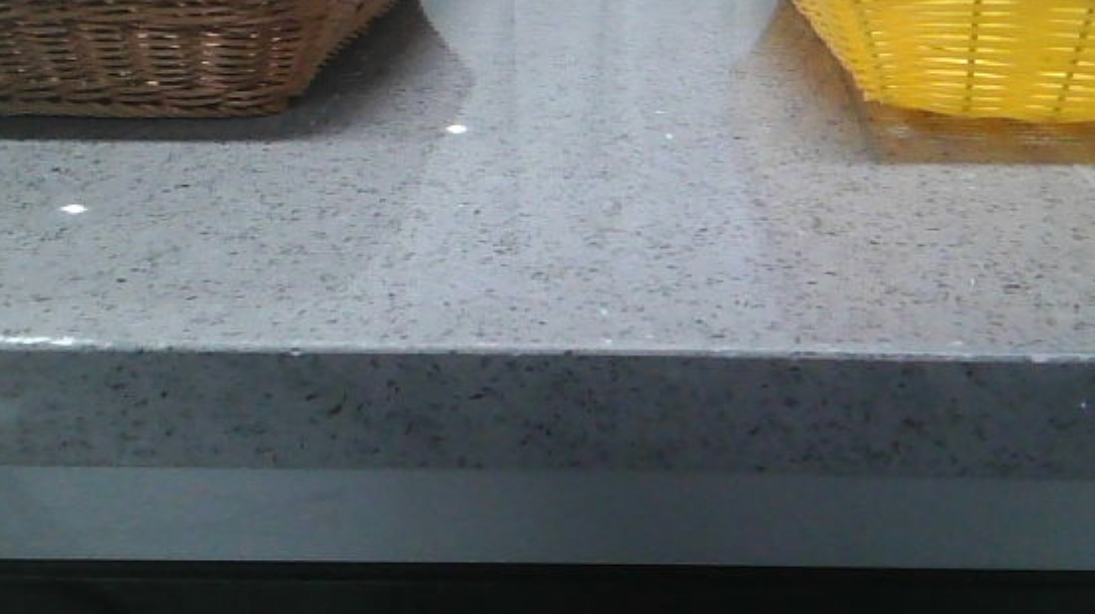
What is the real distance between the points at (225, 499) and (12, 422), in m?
0.062
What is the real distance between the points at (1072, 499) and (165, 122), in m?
0.364
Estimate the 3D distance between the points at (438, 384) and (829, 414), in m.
0.103
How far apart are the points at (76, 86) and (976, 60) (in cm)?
34.8
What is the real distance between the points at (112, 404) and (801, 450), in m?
0.184
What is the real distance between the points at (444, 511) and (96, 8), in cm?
22.2
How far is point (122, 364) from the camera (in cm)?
25.5
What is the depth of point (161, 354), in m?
0.255
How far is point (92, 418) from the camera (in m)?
0.262
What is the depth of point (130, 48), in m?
0.376
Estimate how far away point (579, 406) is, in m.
0.258
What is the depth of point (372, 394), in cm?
25.7
